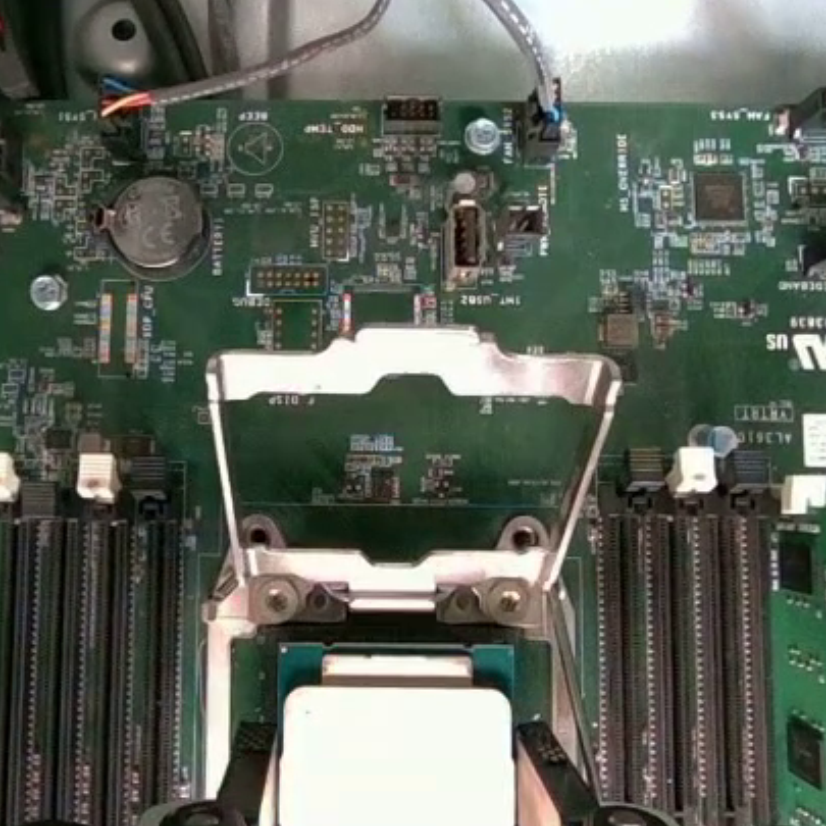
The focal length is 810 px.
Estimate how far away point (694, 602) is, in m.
0.164
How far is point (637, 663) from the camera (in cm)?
16.4
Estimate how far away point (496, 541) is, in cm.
16.9
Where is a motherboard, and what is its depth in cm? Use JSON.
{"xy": [776, 598], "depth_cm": 16.0}
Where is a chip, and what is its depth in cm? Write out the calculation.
Location: (802, 737)
Opposite edges: (805, 720), (805, 780)
Apparent size = 780 - 720 = 60 px
Real size ≈ 1.1 cm
Depth = focal length · real size / apparent size = 810 · 1.1 / 60 = 14.9 cm
